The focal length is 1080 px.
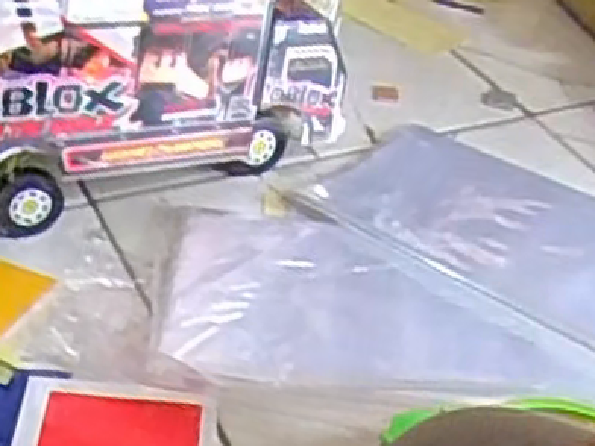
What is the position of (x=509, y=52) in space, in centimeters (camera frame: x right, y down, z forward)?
(20.5, -16.5, 105.1)

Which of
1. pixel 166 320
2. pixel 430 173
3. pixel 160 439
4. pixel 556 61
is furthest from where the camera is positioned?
pixel 556 61

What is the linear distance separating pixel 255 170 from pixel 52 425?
0.280m

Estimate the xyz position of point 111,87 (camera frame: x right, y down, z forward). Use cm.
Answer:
(-12.0, -8.7, 69.1)

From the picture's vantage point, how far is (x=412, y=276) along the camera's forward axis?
736 mm

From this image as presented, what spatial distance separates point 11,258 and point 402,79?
40.3 cm

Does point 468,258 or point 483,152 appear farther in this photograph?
point 483,152

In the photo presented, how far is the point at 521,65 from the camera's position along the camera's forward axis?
1.025m

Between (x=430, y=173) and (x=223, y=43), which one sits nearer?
(x=223, y=43)

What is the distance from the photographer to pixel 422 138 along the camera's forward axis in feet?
2.936

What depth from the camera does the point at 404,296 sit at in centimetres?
72.2

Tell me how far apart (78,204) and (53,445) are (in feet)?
0.697

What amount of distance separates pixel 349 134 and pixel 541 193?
0.535 ft

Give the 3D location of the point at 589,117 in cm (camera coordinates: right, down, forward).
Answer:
(25.6, -9.2, 95.5)

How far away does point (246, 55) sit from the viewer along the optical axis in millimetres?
734

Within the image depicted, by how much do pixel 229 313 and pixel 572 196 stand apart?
1.022 feet

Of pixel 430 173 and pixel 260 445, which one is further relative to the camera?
pixel 430 173

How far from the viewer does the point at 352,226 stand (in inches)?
30.46

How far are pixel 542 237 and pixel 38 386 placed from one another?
379 mm

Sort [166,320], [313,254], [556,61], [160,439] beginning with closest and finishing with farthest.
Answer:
[160,439] < [166,320] < [313,254] < [556,61]

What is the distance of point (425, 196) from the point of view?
81.6 centimetres

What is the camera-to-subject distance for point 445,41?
103.4cm

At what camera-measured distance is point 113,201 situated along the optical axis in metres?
0.770
